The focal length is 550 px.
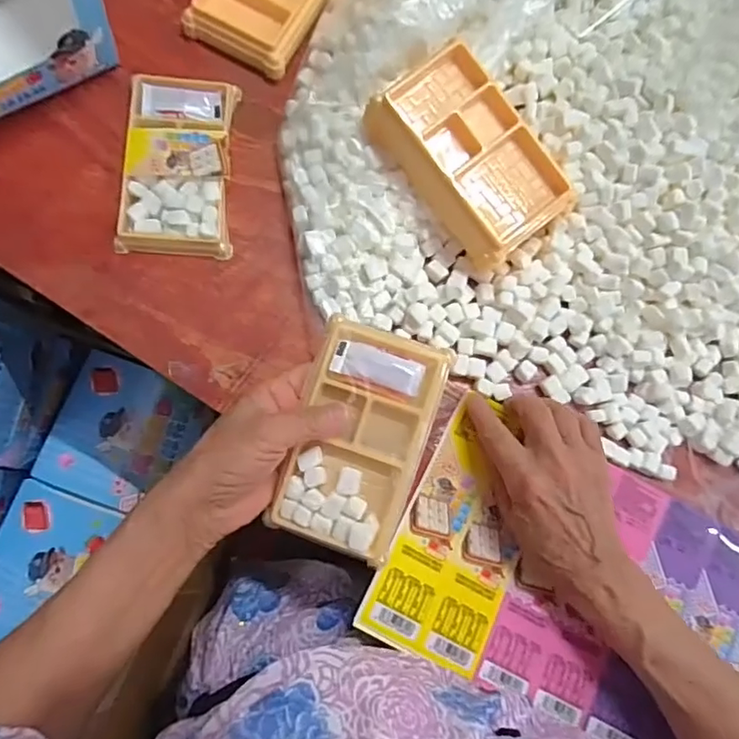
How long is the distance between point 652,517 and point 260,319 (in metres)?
0.31

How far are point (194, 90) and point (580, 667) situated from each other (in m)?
0.49

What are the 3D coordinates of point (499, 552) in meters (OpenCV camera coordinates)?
(0.089, 0.126, 0.379)

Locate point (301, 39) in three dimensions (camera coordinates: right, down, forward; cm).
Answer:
(-5.3, -25.6, 42.7)

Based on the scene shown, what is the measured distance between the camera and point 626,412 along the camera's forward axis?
15.86 inches

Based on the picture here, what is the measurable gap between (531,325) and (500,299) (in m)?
0.03

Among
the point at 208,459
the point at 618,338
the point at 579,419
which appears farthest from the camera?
the point at 618,338

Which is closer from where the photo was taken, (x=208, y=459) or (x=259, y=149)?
(x=208, y=459)

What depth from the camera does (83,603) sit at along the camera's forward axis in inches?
10.98

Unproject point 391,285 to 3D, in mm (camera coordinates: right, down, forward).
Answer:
(16, -61, 395)

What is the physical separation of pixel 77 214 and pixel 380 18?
0.26m

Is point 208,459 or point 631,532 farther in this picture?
point 631,532

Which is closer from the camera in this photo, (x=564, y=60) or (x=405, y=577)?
(x=405, y=577)

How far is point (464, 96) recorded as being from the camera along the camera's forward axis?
378 millimetres

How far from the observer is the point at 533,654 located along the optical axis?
36.5cm

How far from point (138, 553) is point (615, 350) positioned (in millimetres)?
342

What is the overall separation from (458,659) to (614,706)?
0.366 feet

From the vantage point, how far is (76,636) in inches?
10.87

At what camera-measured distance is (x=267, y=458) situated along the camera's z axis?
299 millimetres

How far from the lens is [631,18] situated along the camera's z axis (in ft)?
1.46

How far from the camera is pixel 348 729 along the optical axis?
0.794 ft

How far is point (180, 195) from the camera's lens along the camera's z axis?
0.38 meters

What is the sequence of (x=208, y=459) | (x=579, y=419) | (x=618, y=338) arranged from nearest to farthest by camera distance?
(x=208, y=459)
(x=579, y=419)
(x=618, y=338)
